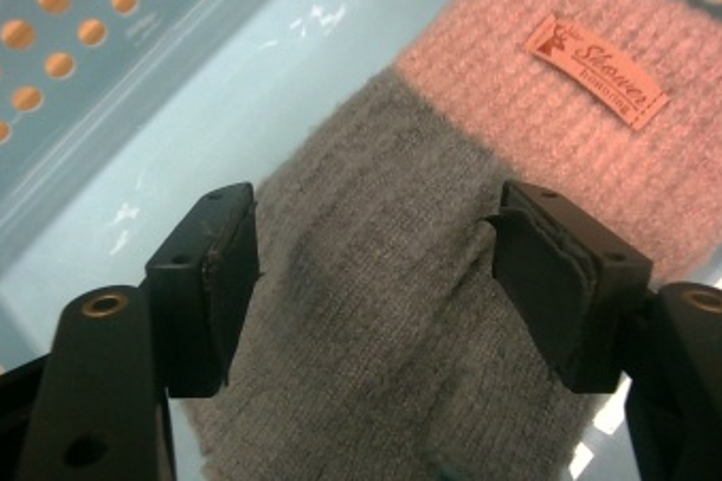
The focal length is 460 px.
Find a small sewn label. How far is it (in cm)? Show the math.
Location: (595, 73)
Edges: (538, 23), (657, 112)
Size in the image = sqrt((657 - 538)**2 + (112 - 23)**2) = 149 px
Physical size ~ 4.4 cm
Depth = focal length * physical size / size in the image = 460 * 4.4 / 149 = 13.6 cm
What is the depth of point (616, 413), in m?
0.114
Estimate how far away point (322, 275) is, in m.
0.119
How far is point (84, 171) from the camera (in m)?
0.166
